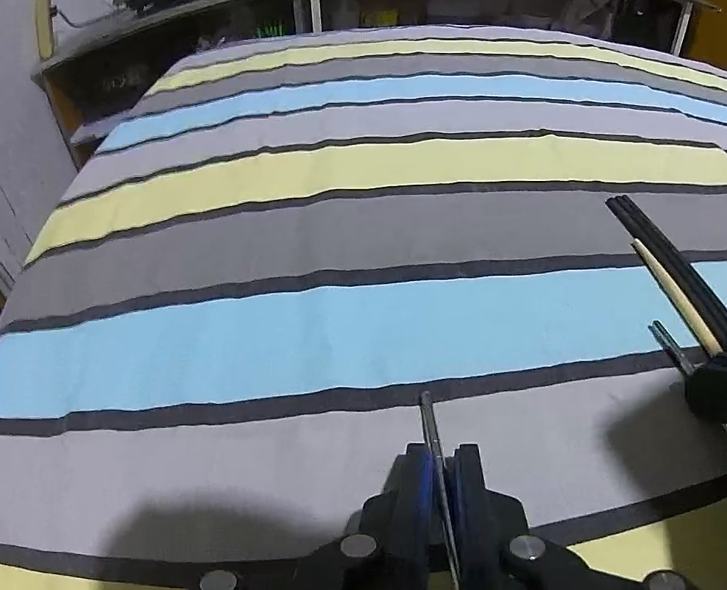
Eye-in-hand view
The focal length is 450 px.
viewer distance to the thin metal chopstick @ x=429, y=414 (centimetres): 13.0
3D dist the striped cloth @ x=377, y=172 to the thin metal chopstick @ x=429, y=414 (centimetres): 12.8
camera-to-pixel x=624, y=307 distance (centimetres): 14.9
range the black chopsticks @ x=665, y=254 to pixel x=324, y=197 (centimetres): 15.5
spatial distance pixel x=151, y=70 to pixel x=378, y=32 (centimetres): 92.8
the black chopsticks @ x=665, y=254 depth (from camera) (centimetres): 16.4
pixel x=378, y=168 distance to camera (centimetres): 21.7
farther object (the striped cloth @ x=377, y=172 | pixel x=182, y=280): striped cloth @ x=377, y=172
